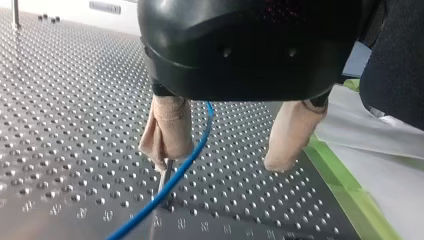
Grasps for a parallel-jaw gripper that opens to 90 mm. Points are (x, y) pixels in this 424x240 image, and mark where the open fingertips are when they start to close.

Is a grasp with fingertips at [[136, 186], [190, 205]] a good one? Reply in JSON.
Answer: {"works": true}

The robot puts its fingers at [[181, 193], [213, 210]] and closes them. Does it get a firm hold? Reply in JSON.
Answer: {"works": false, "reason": "misses"}

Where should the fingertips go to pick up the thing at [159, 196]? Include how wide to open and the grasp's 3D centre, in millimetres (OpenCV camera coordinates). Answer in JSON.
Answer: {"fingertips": [[148, 186], [180, 202]], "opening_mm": 34, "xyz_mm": [-46, 58, 272]}

